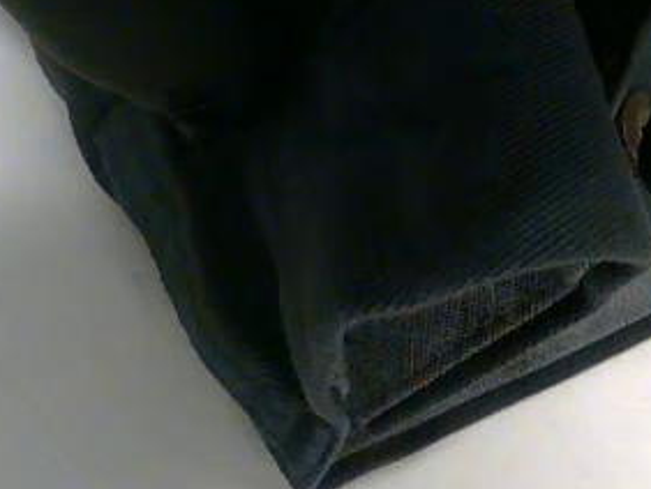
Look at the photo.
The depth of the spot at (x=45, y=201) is 0.26 meters.
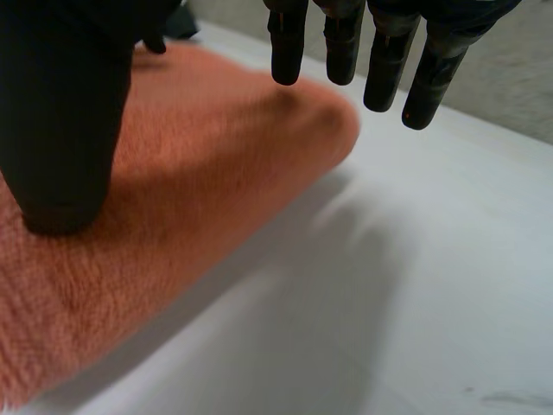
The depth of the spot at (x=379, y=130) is 0.37 meters.
